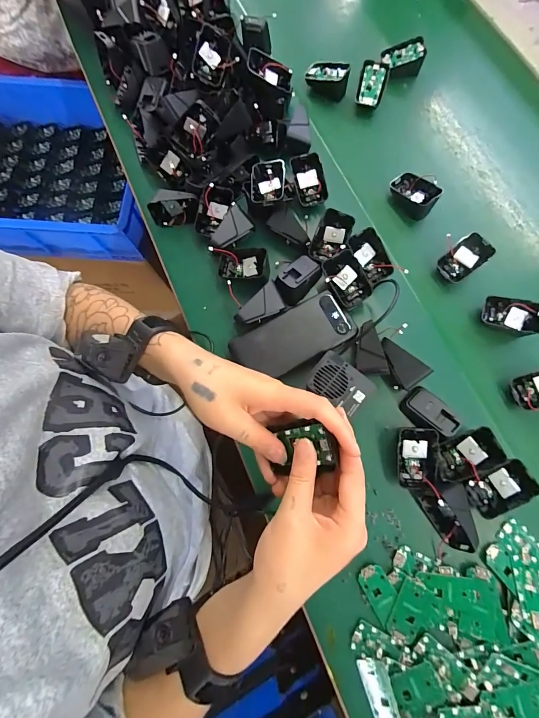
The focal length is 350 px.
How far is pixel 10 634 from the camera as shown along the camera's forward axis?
19.2cm

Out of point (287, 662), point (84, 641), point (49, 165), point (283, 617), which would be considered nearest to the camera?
point (84, 641)

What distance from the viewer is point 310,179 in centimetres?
47.6

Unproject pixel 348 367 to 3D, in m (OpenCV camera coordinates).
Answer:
(0.095, 0.008, 0.398)

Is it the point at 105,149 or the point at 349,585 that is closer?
the point at 349,585

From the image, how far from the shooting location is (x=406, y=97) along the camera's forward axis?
0.54 m

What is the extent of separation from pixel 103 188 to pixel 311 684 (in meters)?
1.07

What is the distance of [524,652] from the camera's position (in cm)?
35.4

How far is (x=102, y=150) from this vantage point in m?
0.91

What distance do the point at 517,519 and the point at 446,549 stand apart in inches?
3.61

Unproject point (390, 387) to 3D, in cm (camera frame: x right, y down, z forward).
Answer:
(15.6, 3.4, 43.0)

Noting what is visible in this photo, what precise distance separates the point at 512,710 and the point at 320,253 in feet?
1.75

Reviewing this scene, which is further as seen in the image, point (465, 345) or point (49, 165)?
point (49, 165)

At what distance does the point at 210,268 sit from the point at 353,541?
385mm

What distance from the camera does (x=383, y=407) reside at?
0.43 meters

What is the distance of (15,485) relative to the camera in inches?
8.42

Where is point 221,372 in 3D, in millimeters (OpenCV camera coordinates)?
(-37, 10, 286)

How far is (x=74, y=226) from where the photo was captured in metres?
0.72

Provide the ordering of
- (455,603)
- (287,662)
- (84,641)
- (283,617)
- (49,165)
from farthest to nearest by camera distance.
(49,165) > (287,662) > (455,603) > (283,617) > (84,641)

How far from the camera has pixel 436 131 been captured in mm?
518

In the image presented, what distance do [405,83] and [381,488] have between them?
651mm

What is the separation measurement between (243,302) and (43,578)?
1.023ft

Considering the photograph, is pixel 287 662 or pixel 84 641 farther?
pixel 287 662
